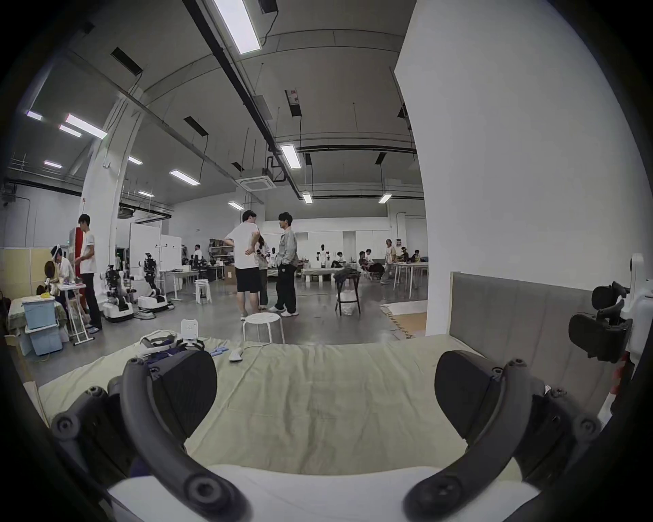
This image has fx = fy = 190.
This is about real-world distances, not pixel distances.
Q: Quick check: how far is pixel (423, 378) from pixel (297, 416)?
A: around 20 inches
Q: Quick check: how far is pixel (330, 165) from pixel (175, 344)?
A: around 363 inches
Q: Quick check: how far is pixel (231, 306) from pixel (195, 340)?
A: around 125 inches
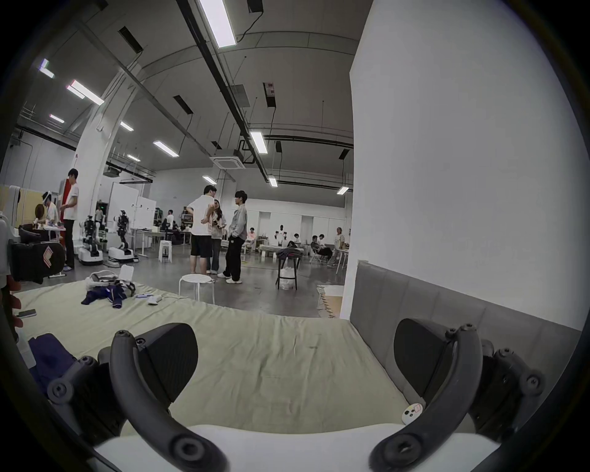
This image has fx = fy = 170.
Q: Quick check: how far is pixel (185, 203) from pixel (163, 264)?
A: around 271 inches
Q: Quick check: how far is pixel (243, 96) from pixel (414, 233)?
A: around 250 inches
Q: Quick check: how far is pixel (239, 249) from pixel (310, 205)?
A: around 258 inches
